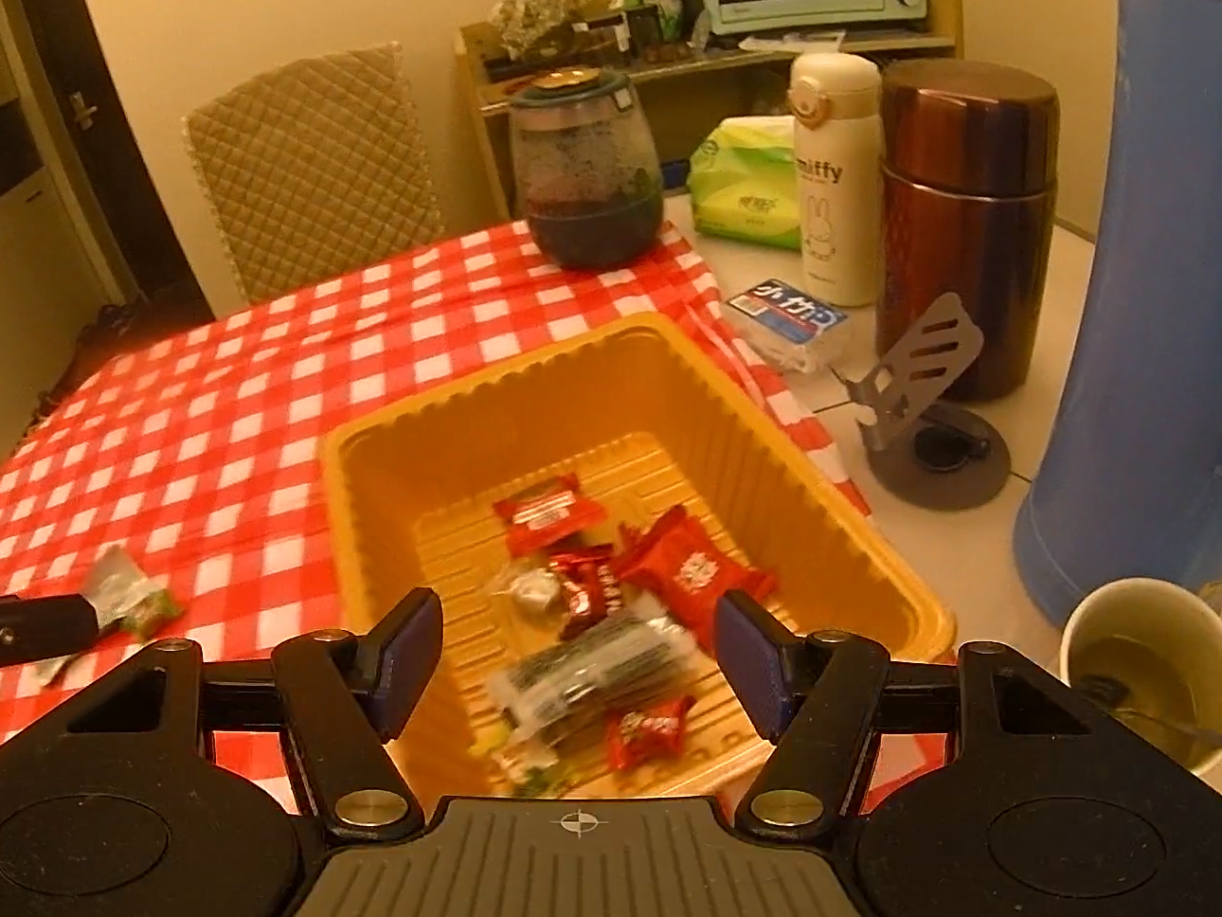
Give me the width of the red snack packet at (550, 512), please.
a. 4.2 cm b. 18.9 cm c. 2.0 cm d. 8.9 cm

a

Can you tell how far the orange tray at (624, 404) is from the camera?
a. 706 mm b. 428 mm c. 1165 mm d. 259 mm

b

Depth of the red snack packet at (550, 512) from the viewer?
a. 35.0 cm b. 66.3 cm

a

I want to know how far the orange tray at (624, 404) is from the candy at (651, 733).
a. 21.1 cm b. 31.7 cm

a

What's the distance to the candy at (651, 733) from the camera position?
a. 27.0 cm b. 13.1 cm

a

